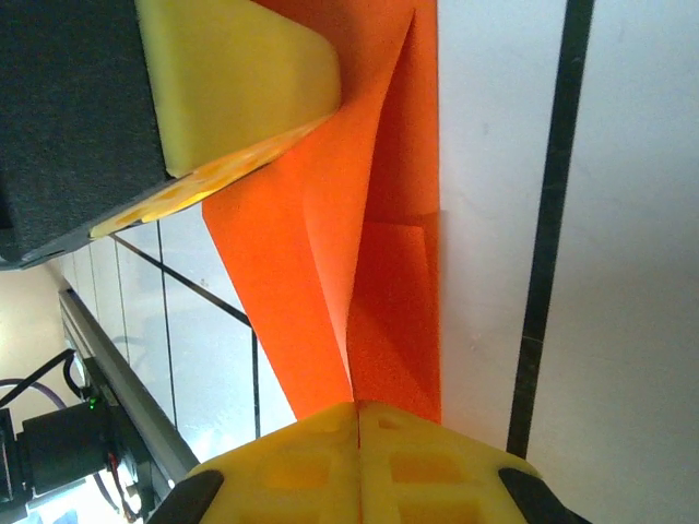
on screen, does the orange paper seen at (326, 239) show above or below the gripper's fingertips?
Above.
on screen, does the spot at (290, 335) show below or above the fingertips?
Above.
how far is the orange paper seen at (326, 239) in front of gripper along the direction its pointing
Roughly 2.8 cm.
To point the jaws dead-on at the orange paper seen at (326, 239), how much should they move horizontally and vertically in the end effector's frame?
0.8 cm to the left, 3.2 cm up.
